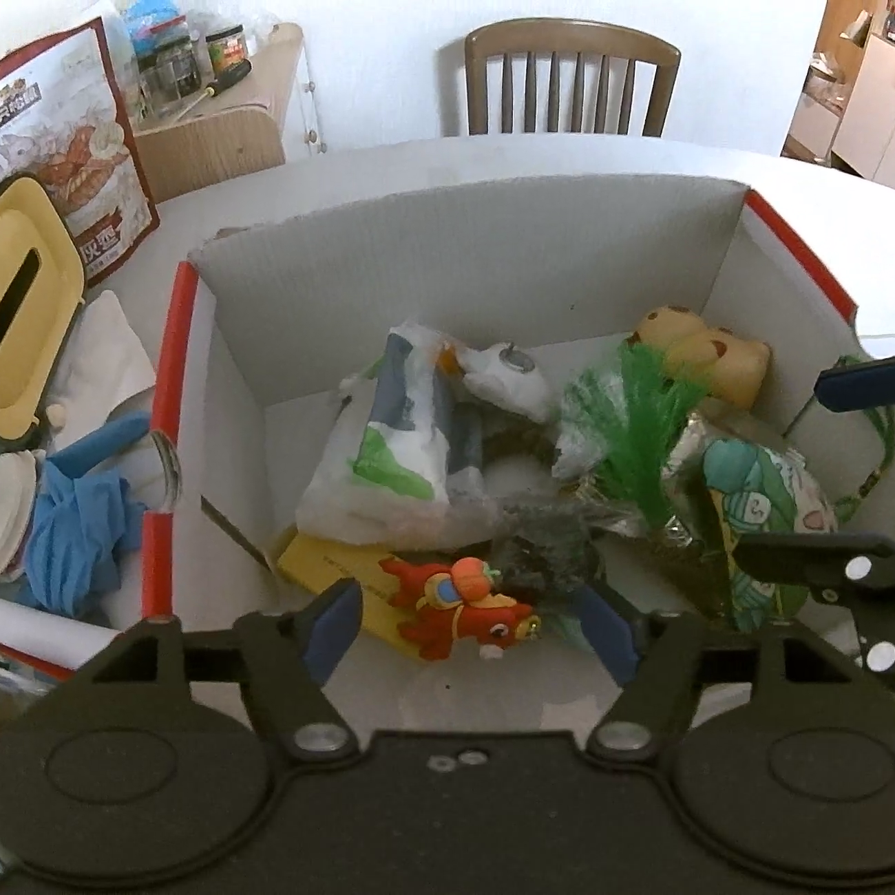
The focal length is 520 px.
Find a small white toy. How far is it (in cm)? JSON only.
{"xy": [506, 372], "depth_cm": 23.6}
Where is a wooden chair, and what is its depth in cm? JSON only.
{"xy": [573, 38], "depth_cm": 71.2}
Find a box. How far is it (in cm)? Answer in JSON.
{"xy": [478, 254], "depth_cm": 22.3}
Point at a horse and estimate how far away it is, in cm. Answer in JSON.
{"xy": [464, 606], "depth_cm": 17.0}
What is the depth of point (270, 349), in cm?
23.2
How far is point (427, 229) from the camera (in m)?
0.205
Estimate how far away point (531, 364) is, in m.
0.243
